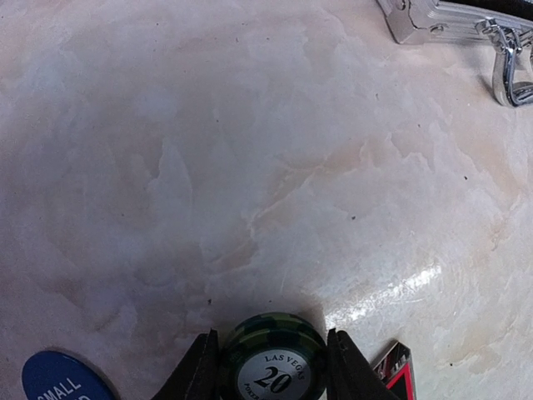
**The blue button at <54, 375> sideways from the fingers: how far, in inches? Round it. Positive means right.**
-3

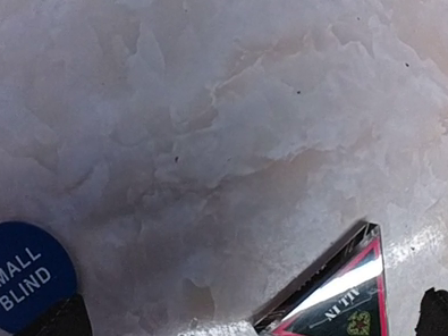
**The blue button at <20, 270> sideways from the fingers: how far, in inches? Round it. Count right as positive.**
-4

